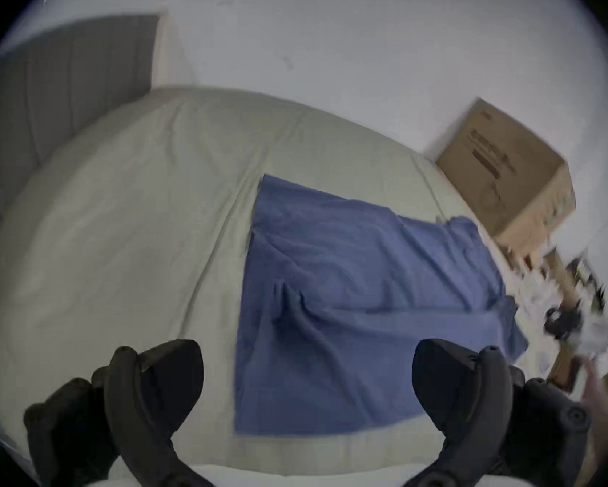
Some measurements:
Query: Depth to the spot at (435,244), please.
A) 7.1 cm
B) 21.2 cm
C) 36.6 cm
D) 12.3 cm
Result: C
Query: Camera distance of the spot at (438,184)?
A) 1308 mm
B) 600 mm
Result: B
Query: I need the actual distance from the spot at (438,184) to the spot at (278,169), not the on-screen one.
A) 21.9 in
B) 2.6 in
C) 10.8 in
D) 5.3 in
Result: A
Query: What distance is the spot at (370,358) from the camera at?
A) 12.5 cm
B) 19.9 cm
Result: B
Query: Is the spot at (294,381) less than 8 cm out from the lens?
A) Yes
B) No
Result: B
